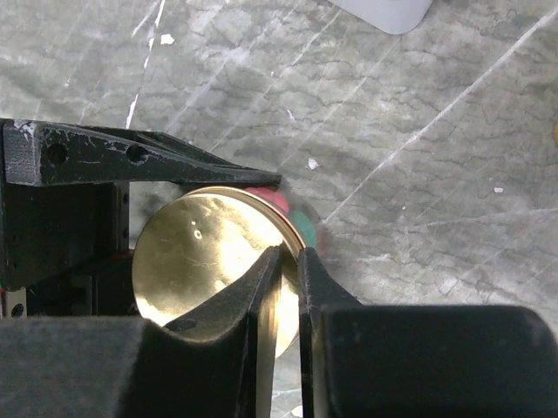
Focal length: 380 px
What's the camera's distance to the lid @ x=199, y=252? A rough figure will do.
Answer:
around 164 mm
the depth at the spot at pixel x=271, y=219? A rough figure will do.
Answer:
around 154 mm
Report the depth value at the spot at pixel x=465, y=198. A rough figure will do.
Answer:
around 192 mm
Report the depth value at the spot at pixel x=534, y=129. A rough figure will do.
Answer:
around 177 mm
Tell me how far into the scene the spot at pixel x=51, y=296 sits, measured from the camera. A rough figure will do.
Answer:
around 180 mm
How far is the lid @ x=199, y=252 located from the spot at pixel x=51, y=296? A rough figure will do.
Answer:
around 75 mm
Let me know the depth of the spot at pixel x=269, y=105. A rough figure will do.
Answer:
around 213 mm
